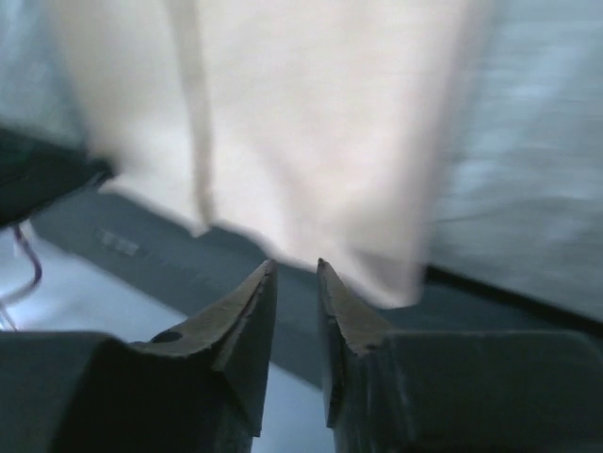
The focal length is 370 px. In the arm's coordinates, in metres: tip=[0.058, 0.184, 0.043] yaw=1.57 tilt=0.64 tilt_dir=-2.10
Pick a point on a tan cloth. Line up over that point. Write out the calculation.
Tan cloth: pixel (279, 122)
Going straight down, the gripper lands at: (340, 229)
Error right in the picture ~ -0.032 m
Error up in the picture ~ 0.046 m
Picture right, in the arm's axes = (cos(yaw), sin(yaw)) = (cos(1.57), sin(1.57)) = (0.001, 1.000)
Picture up, in the arm's axes = (-sin(yaw), cos(yaw)) = (-1.000, 0.001)
Move = error right * picture right + error up * picture up = -0.032 * (0.001, 1.000) + 0.046 * (-1.000, 0.001) = (-0.046, -0.032) m
New position = tip + move = (0.058, 0.184) + (-0.046, -0.032) = (0.012, 0.152) m
Distance to move = sqrt((-0.046)**2 + (-0.032)**2) = 0.056 m
Lined up to begin with (within 0.02 m)? 0.056 >= 0.02, so no
